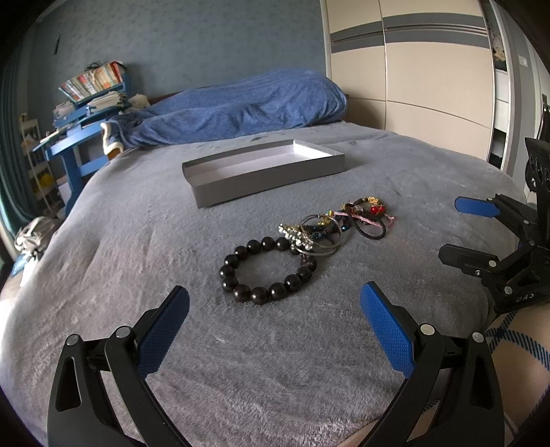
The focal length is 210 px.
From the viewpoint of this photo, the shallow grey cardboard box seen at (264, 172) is 32.4 cm away.
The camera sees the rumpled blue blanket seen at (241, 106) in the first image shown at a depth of 101.0 cm.
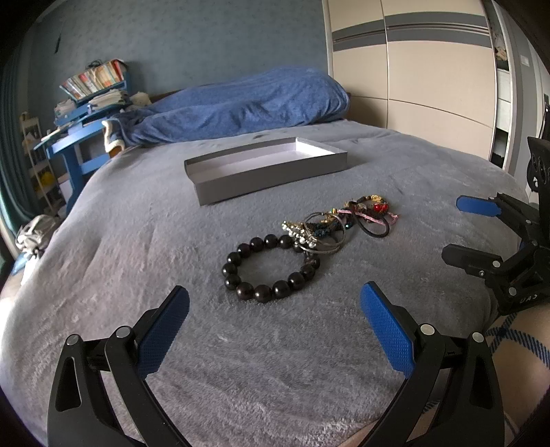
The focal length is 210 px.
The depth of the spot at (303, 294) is 16.2 cm.
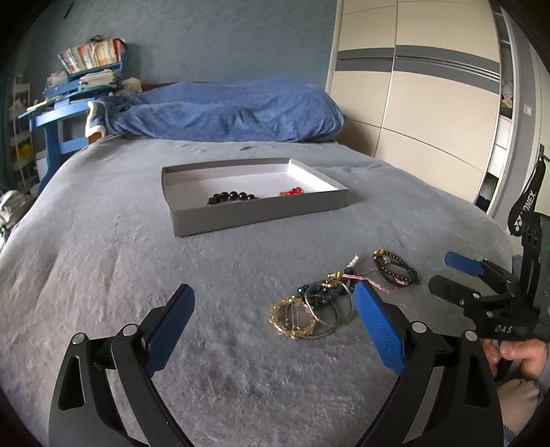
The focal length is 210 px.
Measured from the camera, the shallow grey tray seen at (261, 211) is 28.3 cm away.
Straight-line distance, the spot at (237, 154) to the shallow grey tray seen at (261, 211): 41.4 cm.
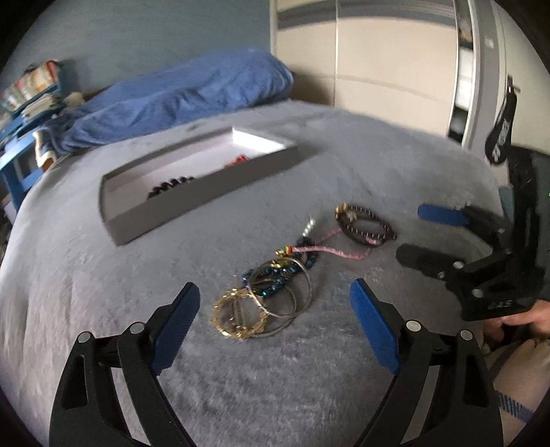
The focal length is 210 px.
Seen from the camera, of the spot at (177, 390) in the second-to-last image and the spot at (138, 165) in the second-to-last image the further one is the spot at (138, 165) in the second-to-last image.
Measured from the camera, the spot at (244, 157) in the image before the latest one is 60.0 cm away.
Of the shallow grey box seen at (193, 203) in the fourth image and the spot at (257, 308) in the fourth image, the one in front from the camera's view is the spot at (257, 308) in the fourth image.
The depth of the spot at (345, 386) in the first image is 9.4 cm.
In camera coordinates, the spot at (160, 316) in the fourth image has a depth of 7.3 cm.
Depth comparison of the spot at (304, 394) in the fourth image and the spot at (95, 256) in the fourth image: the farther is the spot at (95, 256) in the fourth image.
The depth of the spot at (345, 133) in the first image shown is 79.8 cm.
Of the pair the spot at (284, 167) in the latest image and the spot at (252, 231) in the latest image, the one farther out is the spot at (284, 167) in the latest image.
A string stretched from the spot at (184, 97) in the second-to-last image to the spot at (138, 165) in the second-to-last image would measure 78.8 cm.
